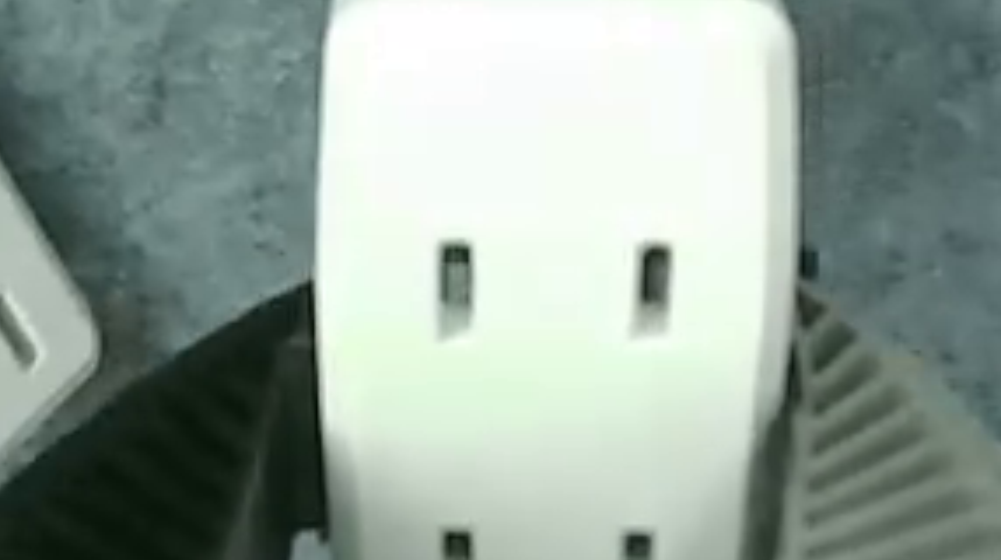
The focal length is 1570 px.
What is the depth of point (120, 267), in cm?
15.4
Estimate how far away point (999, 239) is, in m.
0.15
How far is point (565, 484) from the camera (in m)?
0.11
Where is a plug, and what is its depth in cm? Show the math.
Pixel: (561, 64)
Opposite edges: (316, 238), (796, 238)
Size in the image = 796 − 316 = 480 px
Physical size ≈ 3.1 cm
Depth = focal length × physical size ÷ size in the image = 1570 × 3.1 ÷ 480 = 10.1 cm
